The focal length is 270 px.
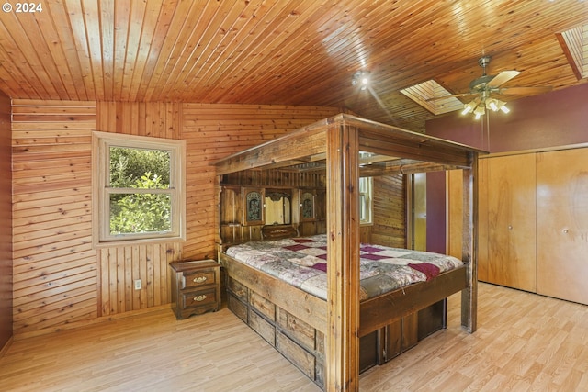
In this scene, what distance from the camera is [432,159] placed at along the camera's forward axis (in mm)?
2430

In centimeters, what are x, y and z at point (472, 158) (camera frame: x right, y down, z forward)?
(188, -40, 285)

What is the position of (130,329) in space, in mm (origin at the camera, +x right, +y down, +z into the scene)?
(-1804, 1465, 2979)

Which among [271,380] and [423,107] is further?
[423,107]

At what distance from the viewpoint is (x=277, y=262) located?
2.74 meters

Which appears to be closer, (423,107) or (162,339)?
(162,339)

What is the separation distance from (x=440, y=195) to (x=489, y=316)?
2517 millimetres

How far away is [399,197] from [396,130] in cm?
546

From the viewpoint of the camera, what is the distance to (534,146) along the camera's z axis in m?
4.02

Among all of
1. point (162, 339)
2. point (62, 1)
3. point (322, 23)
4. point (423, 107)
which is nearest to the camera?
point (62, 1)

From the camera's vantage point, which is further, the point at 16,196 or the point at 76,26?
the point at 16,196

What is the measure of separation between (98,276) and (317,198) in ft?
10.8

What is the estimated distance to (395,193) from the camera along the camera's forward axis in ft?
22.7

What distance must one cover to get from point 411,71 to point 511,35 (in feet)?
3.07

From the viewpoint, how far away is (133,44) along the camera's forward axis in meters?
2.04

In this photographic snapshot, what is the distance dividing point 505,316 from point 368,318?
2411 millimetres

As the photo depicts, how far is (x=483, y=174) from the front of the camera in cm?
446

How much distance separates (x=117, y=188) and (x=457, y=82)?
482cm

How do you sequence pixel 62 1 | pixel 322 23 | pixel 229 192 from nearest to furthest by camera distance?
pixel 62 1 → pixel 322 23 → pixel 229 192

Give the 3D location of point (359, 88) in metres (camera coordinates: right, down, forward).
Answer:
(0.92, -1.51, 3.80)

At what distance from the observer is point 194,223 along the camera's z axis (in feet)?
12.3

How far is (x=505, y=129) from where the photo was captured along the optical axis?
4277 millimetres

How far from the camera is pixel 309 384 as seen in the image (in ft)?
6.78
